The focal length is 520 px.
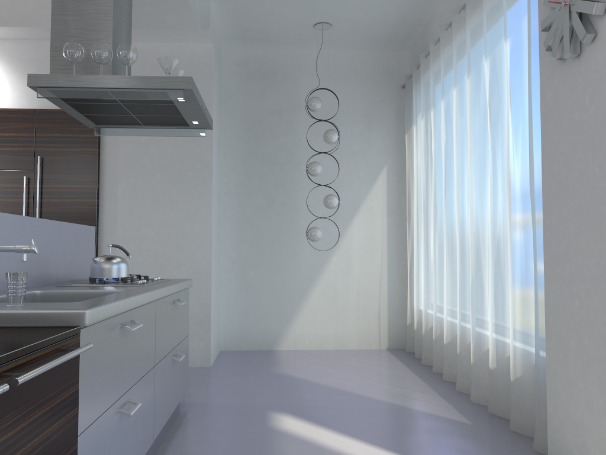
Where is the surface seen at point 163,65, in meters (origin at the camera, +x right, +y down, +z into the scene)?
(-0.84, -0.98, 3.17)

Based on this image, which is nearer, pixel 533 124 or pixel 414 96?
pixel 533 124

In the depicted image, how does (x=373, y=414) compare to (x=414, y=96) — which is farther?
(x=414, y=96)

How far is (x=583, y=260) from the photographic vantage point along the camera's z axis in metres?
2.42

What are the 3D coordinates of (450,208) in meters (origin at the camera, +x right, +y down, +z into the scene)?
(1.26, -0.16, 4.50)

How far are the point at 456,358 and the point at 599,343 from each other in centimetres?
219

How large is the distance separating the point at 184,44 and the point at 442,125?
2.66 meters

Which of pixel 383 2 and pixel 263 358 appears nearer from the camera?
pixel 383 2

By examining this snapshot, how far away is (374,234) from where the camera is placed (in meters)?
6.12

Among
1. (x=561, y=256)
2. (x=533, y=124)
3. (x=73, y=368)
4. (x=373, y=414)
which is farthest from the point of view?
(x=373, y=414)

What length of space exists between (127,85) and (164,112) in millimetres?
550

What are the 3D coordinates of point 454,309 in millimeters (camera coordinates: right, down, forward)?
(1282, 692, 4431)

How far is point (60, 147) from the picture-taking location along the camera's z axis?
5.08 meters

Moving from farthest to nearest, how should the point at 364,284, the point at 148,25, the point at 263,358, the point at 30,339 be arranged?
1. the point at 364,284
2. the point at 263,358
3. the point at 148,25
4. the point at 30,339

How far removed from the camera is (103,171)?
16.9 ft

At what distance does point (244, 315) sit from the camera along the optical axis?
6000 millimetres

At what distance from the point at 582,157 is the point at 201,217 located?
3.58m

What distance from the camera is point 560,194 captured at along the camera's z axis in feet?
8.60

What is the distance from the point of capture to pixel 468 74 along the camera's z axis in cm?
396

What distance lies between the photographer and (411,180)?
228 inches

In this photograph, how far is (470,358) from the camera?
13.4 feet

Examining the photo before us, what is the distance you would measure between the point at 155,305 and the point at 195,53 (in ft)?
10.7

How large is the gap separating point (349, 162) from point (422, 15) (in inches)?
68.9
